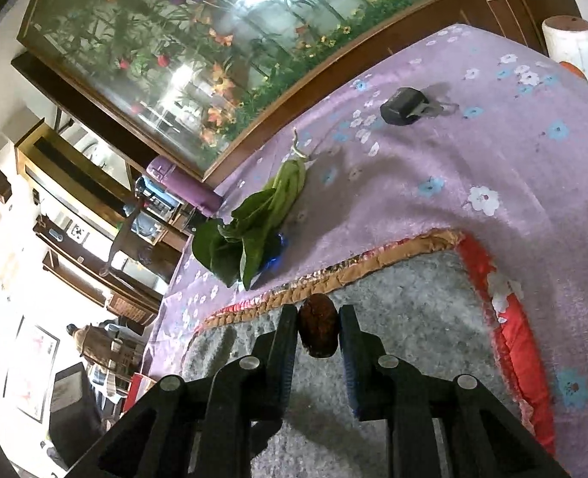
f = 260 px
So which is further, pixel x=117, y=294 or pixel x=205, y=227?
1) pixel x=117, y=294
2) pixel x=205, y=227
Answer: 1
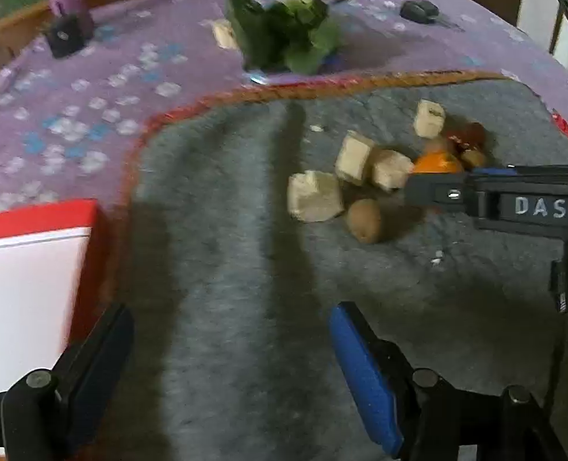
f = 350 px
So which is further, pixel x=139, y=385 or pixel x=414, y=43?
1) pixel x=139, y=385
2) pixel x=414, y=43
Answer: 2
